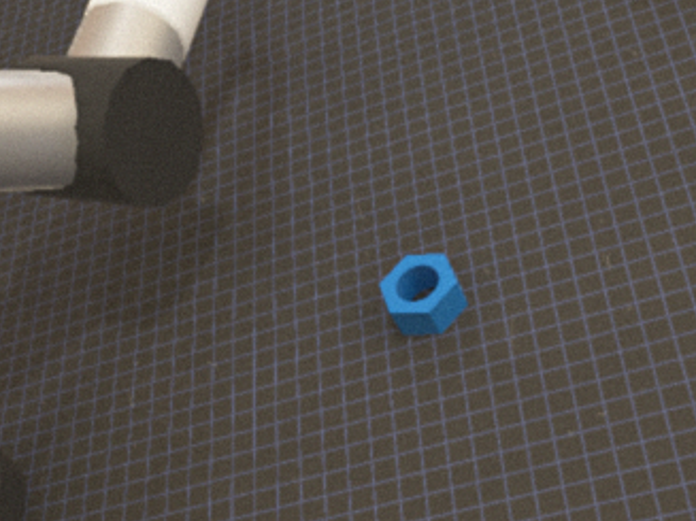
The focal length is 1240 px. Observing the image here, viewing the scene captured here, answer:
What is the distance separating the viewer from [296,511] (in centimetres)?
62.7

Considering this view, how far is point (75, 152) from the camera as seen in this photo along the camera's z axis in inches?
25.96

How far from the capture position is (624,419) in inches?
23.17

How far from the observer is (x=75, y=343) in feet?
2.525

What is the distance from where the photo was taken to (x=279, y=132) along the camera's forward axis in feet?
2.688

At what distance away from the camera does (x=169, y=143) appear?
0.690 meters
